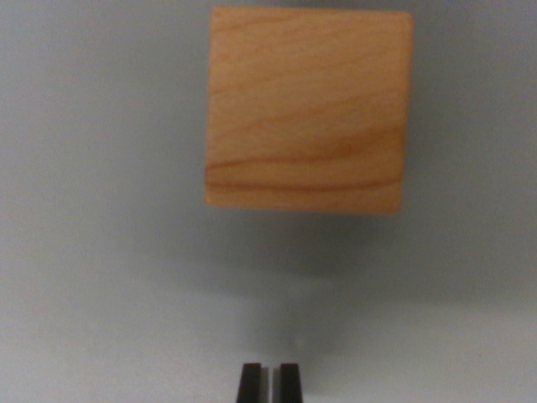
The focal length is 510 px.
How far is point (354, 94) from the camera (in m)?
0.110
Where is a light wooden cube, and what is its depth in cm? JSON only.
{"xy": [310, 83], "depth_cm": 11.0}
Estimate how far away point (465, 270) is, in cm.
15.7
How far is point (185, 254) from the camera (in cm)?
15.9
